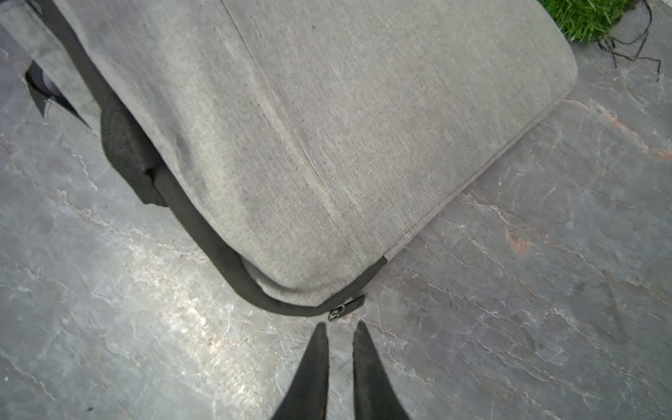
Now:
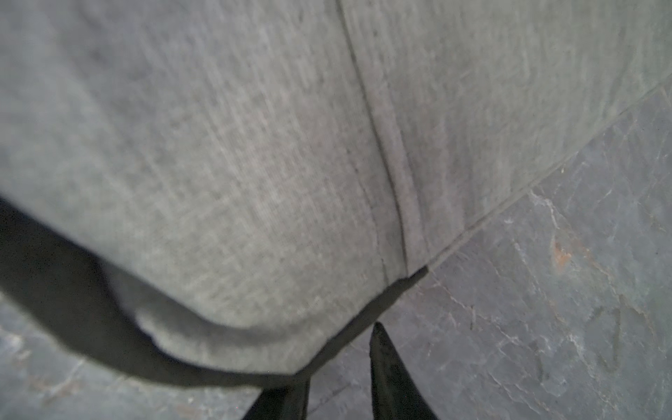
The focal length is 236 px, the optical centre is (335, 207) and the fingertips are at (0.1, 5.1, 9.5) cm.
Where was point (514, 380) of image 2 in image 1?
[505, 348]
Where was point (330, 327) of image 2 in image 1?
[333, 288]
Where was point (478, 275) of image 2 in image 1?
[447, 266]
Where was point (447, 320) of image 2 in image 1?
[429, 300]
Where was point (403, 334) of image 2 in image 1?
[396, 311]
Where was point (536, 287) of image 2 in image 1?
[502, 270]
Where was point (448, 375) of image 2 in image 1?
[440, 342]
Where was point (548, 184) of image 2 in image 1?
[489, 195]
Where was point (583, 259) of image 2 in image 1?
[545, 244]
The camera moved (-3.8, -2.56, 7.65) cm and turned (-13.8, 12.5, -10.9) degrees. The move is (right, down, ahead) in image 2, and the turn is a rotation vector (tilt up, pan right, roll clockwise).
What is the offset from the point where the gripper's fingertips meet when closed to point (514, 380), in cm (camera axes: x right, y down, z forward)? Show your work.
In image 1: (505, 348)
Lens distortion: small
Corrected for the turn = (505, 348) rotated by (13.8, -12.5, 10.9) degrees = (406, 288)
Disparity in x = 406 − 514 = -108 px
Pixels from centre = 406 − 335 = 71 px
Depth = (focal length × move right − pixels from centre × move ahead) / disparity = (236 × (-3.8) − 71 × 7.65) / (-108) = (-896.8 − 543.15) / (-108) = -1439.95 / (-108) = 13.3 cm
Right of the camera ≈ 10.2 cm
Down from the camera ≈ 9.2 cm
Offset = (right, down, depth) − fingertips = (10.2, 9.2, 13.3) − (0.1, 5.1, 9.5) = (10.1, 4.1, 3.8) cm
Would closing now pinch that exact spot? no
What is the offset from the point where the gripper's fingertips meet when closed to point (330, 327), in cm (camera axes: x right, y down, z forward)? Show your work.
In image 1: (333, 288)
Lens distortion: small
Corrected for the turn = (333, 288) rotated by (13.8, -12.5, 10.9) degrees = (272, 223)
Disparity in y = 223 − 327 = -104 px
Pixels from centre = 223 − 207 = 16 px
Depth = (focal length × move down − pixels from centre × move ahead) / disparity = (236 × (-2.56) − 16 × 7.65) / (-104) = (-604.16 − 122.4) / (-104) = -726.56 / (-104) = 7.0 cm
Right of the camera ≈ -0.1 cm
Down from the camera ≈ 3.3 cm
Offset = (right, down, depth) − fingertips = (-0.1, 3.3, 7.0) − (0.1, 5.1, 9.5) = (-0.2, -1.8, -2.5) cm
Would closing now pinch that exact spot? no
